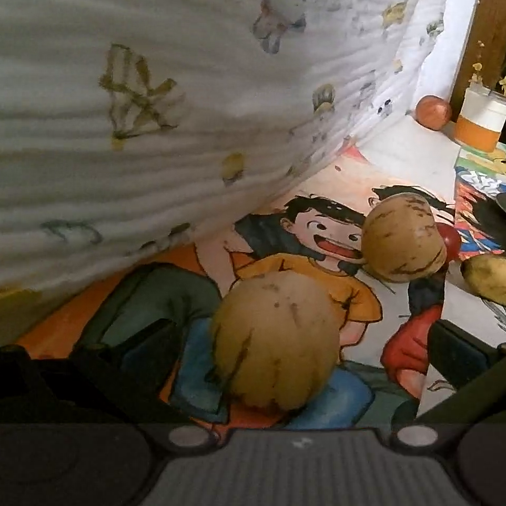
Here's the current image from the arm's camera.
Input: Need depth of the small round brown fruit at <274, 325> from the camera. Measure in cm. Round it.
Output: 13 centimetres or so.
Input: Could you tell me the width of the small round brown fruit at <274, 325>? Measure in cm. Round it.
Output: Roughly 5 centimetres.
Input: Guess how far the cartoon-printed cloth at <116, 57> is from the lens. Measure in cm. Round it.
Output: 10 centimetres, roughly.
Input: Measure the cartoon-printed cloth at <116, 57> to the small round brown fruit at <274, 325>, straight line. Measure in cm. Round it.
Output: The distance is about 10 centimetres.
